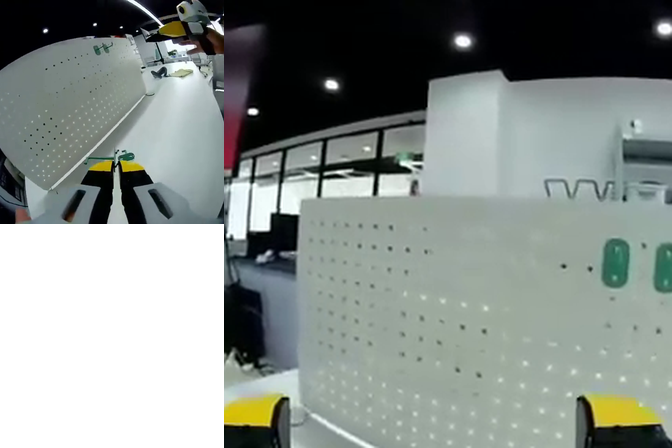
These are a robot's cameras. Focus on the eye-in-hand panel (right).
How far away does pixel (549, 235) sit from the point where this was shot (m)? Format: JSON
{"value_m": 0.313}

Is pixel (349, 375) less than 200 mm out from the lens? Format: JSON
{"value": false}

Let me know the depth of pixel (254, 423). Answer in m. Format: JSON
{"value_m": 0.077}

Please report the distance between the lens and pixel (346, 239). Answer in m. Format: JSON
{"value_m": 0.439}

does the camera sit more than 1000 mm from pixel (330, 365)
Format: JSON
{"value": false}

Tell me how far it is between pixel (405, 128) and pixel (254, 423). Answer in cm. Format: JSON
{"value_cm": 413.1}

